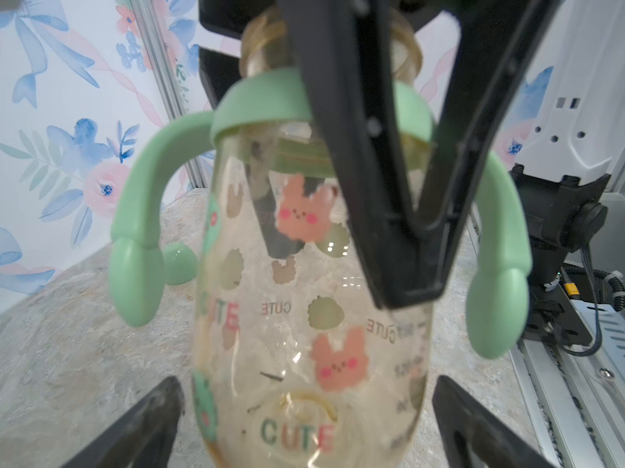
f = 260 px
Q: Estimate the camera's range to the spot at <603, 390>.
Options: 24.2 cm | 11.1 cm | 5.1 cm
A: 24.2 cm
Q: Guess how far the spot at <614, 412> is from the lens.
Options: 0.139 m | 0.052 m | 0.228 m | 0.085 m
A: 0.228 m
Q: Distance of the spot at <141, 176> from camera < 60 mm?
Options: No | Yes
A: No
